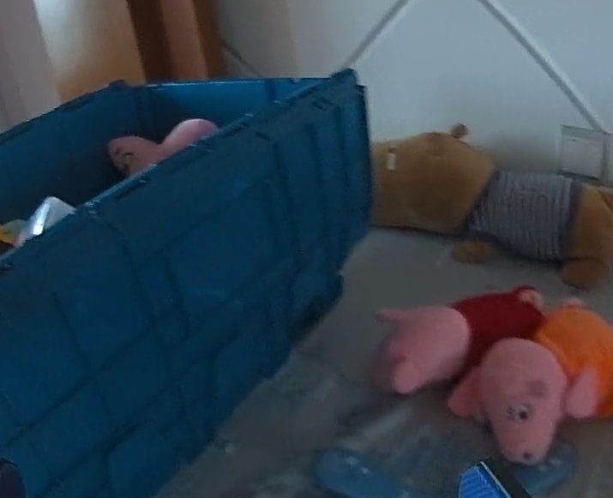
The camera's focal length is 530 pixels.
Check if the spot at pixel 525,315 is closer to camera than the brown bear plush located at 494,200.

Yep

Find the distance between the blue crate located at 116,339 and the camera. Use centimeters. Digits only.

31.9

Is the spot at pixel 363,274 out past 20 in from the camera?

Yep

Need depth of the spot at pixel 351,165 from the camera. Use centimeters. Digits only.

56.6

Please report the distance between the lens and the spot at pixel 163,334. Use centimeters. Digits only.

35.4

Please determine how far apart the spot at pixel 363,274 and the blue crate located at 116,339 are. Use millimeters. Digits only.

485

